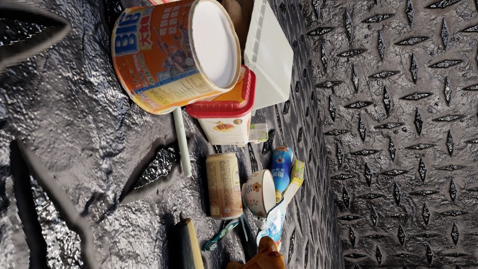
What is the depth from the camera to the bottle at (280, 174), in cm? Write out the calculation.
Edge pixels: (284, 145), (276, 203)
True span parallel to the image plane ≈ 17.5 cm
Span in pixels = √((284 - 276)² + (203 - 145)²) = 59 px
Focal length ≈ 340 px
Distance from the camera = focal length × true span / span in pixels = 340 × 17.5 / 59 = 100.8 cm
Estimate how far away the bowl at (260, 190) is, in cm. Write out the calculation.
Edge pixels: (260, 170), (260, 217)
True span parallel to the image plane ≈ 11.2 cm
Span in pixels = 217 - 170 = 47 px
Distance from the camera = focal length × true span / span in pixels = 340 × 11.2 / 47 = 81.0 cm
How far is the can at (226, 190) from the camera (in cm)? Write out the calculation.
Edge pixels: (220, 153), (227, 219)
True span parallel to the image plane ≈ 12.1 cm
Span in pixels = √((227 - 220)² + (219 - 153)²) = 66 px
Distance from the camera = focal length × true span / span in pixels = 340 × 12.1 / 66 = 62.3 cm
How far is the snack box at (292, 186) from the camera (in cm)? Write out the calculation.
Edge pixels: (302, 161), (286, 206)
True span parallel to the image plane ≈ 14.8 cm
Span in pixels = √((302 - 286)² + (206 - 161)²) = 48 px
Distance from the camera = focal length × true span / span in pixels = 340 × 14.8 / 48 = 104.8 cm
